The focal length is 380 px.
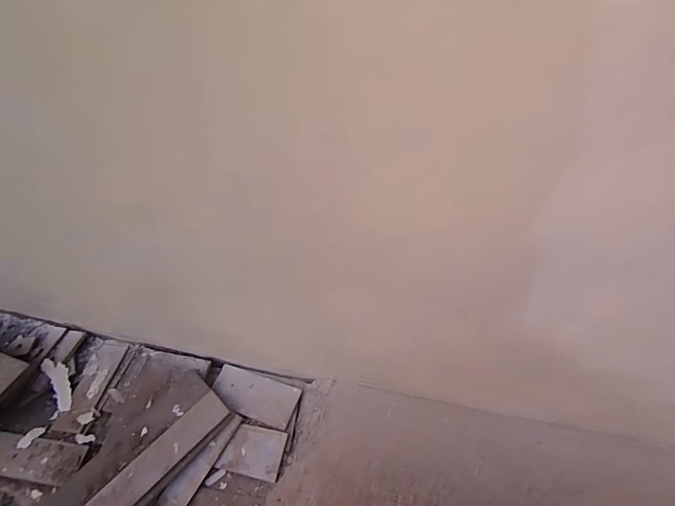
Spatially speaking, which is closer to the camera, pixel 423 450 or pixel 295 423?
pixel 423 450

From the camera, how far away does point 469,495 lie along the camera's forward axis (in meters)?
0.66

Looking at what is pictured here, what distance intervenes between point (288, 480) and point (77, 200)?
2.082 feet

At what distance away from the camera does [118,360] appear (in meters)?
0.93

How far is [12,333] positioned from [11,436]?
11.71 inches

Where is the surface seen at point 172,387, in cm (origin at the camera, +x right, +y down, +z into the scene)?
(-36.4, 29.9, 84.5)

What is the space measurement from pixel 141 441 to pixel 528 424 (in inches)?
30.25

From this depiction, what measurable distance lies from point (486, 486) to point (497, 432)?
9.6 centimetres

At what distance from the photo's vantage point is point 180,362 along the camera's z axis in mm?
891

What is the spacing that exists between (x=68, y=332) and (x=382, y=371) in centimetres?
81.6

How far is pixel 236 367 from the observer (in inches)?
34.70

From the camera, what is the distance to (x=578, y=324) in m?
0.53

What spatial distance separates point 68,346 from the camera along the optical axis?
966mm

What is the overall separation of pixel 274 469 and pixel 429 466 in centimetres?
29.6

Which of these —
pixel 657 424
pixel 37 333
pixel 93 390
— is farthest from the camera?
pixel 37 333

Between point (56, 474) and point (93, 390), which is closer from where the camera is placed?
point (56, 474)

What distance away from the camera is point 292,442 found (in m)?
0.76

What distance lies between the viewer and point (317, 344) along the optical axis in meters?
0.73

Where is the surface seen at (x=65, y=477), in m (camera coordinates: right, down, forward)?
(-0.549, 0.455, 0.776)

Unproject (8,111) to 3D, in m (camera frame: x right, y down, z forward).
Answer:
(-0.825, -0.353, 0.981)

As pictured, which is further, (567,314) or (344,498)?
(344,498)

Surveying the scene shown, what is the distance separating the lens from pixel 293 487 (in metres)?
0.71

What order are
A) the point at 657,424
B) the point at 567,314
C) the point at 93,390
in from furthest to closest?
the point at 93,390 → the point at 657,424 → the point at 567,314
